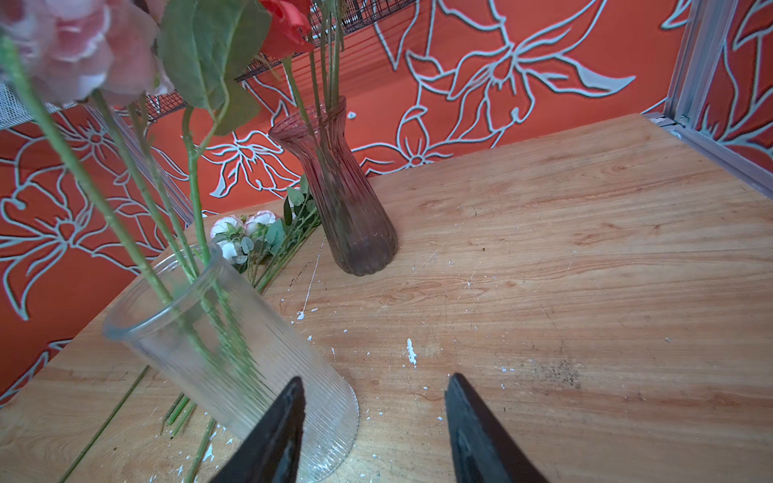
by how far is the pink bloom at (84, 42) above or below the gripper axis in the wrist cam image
up 10.3 cm

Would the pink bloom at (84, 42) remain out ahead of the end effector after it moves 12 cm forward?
nope

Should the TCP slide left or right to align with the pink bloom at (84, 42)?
left

